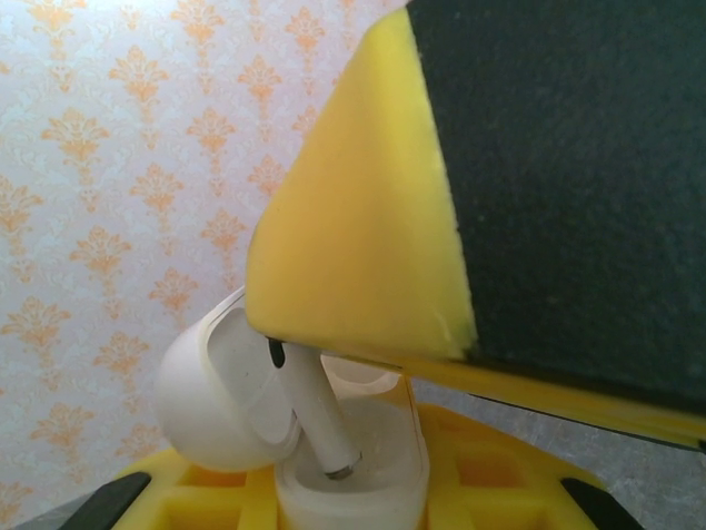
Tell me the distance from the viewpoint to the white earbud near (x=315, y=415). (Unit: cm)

6.2 centimeters

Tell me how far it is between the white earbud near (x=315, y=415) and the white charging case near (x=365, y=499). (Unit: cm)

1.3 centimeters

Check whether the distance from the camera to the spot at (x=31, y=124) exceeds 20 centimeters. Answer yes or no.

Yes

